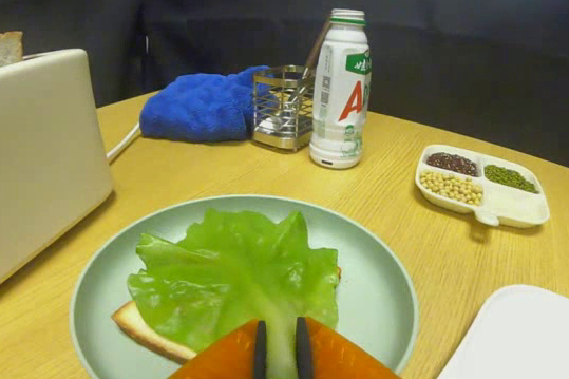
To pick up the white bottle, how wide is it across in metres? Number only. 0.062
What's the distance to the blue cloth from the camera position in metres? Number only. 0.465
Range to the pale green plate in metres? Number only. 0.213
